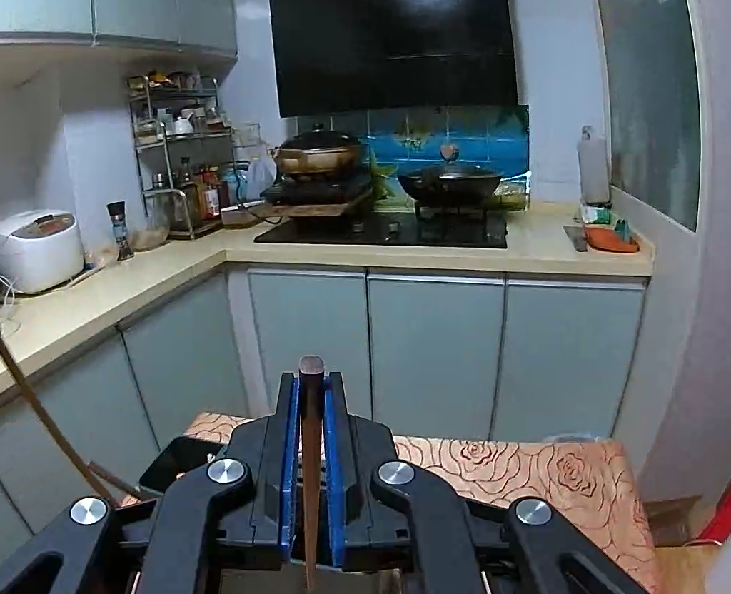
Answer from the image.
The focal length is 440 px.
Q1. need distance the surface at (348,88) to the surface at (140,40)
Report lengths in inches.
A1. 28.4

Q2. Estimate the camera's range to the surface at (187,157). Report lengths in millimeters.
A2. 1451

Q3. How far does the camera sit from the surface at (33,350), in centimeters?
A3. 65.6

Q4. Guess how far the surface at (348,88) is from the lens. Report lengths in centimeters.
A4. 140.0

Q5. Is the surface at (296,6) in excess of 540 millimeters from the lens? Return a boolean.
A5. True

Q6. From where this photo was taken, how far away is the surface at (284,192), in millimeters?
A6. 1311

